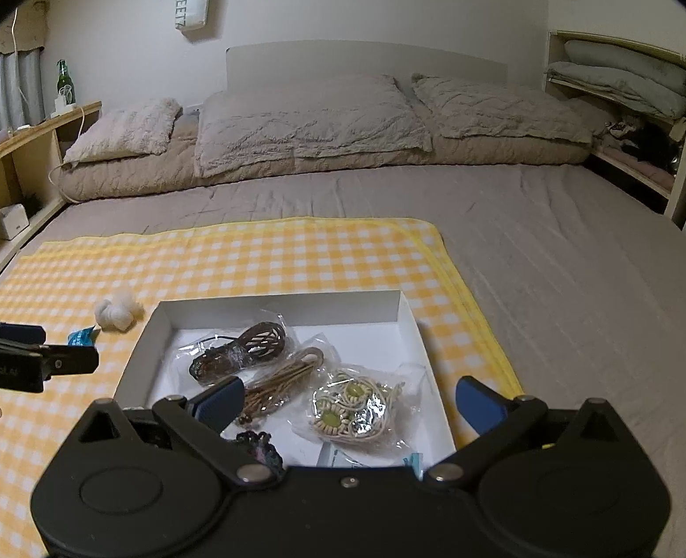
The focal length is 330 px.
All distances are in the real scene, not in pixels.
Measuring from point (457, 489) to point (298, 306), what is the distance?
0.348m

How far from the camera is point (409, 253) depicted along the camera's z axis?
54.0 cm

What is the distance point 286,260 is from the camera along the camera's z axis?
52.4 cm

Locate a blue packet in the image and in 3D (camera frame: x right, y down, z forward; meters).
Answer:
(82, 336), at (-0.383, 0.078, 0.362)

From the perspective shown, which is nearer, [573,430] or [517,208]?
[573,430]

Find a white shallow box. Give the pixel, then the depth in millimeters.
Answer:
[275,307], 387 millimeters

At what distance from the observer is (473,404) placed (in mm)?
104

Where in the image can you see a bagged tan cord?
[280, 382]

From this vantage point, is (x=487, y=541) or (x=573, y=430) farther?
(x=573, y=430)

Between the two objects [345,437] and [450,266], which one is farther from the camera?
[450,266]

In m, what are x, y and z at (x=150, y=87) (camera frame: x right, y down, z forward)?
(-0.738, -0.741, 0.936)

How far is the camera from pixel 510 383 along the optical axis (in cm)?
31.9

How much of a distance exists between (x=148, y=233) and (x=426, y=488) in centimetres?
74.4

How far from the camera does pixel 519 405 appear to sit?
0.080m

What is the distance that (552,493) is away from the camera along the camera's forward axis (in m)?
0.040

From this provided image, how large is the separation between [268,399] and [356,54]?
3.943 ft

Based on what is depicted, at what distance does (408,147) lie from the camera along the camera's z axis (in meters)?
0.882

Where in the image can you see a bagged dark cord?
(245, 351)

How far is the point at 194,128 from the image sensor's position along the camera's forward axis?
88.3 cm

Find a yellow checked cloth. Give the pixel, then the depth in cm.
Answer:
(258, 252), 54.3 cm

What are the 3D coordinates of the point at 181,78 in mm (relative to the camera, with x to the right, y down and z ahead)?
(-606, -757, 949)

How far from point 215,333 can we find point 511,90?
51.50 inches
